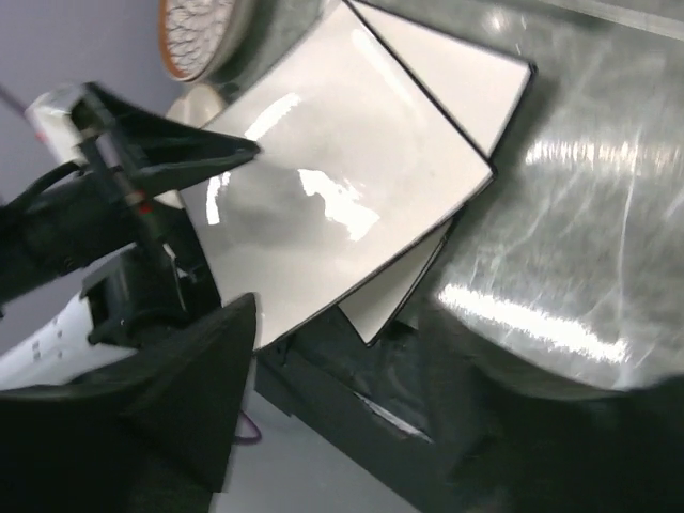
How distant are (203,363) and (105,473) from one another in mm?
37

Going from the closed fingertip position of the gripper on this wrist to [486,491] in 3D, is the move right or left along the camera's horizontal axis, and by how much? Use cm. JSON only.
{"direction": "right", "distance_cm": 3.0}

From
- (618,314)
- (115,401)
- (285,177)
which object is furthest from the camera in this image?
(285,177)

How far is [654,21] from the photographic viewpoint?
21.4 centimetres

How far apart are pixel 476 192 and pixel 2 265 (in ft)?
0.963

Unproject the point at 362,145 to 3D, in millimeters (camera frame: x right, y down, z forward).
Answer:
(9, -82, 317)

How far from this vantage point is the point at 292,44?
1.408 feet

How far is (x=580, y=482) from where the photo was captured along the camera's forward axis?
5.0 cm

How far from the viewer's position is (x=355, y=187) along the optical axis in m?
0.319

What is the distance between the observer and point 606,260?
22.5 centimetres

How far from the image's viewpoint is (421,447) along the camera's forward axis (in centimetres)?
29.9

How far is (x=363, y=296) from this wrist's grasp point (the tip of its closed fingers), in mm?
172

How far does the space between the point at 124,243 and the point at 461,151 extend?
0.779ft

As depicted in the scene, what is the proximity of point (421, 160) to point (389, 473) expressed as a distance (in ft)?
0.767

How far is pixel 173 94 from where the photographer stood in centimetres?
65.1

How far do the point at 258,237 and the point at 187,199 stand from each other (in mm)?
89

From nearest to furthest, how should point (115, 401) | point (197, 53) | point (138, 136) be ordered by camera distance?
point (115, 401)
point (138, 136)
point (197, 53)

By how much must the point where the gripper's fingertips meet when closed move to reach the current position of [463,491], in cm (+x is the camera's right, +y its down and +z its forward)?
(3.0, 3.3, -5.9)

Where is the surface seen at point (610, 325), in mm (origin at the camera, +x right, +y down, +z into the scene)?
(139, 38, 223)

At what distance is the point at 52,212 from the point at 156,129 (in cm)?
8.4

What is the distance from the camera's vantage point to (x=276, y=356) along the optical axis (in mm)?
417

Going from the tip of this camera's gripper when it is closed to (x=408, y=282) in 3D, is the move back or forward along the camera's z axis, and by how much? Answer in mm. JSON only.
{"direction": "forward", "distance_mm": 146}

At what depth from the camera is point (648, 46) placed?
21.5 centimetres

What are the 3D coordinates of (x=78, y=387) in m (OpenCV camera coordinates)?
(-0.046, 0.022, 0.070)

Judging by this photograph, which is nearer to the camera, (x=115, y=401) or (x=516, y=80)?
(x=115, y=401)

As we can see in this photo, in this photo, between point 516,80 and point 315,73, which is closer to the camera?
point 516,80

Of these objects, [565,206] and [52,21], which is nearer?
[565,206]
